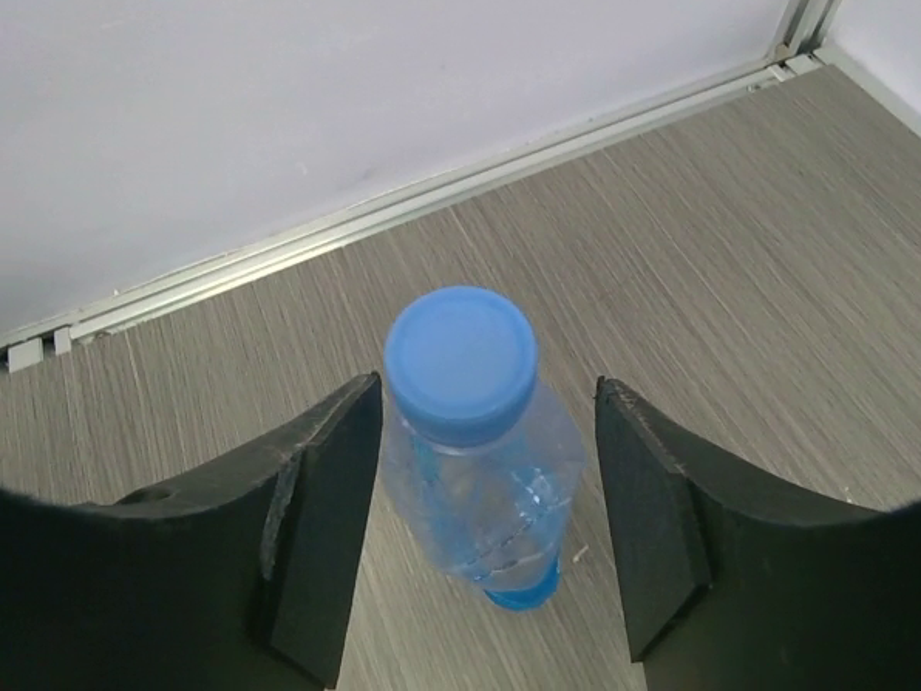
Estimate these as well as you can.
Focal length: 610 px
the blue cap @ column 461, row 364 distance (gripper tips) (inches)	1.2
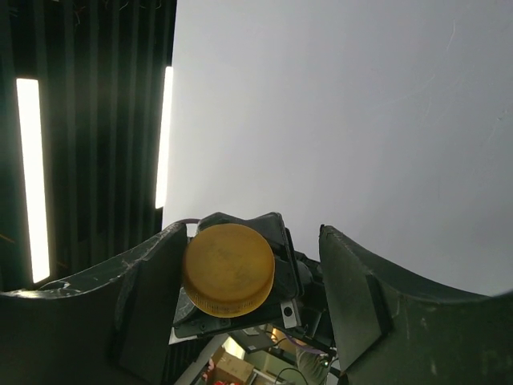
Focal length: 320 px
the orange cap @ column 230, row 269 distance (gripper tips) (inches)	1.1
